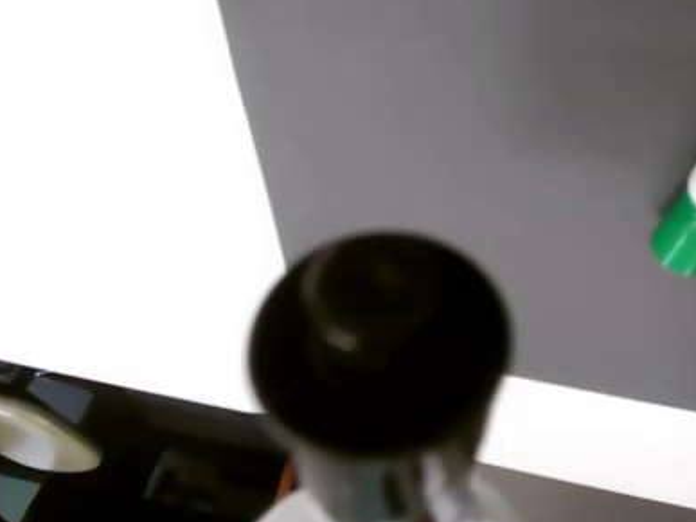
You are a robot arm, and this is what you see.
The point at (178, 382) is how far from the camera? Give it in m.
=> 0.386 m
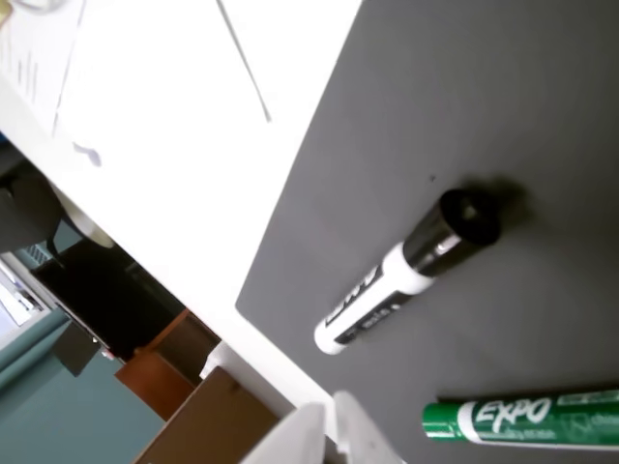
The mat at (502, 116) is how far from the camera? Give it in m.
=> 0.079 m
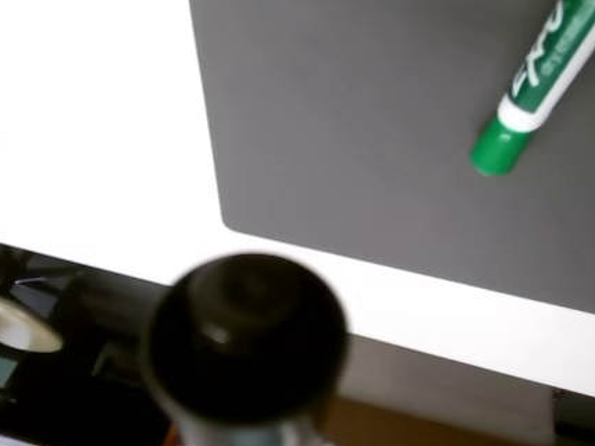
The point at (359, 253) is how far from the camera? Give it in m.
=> 0.304 m
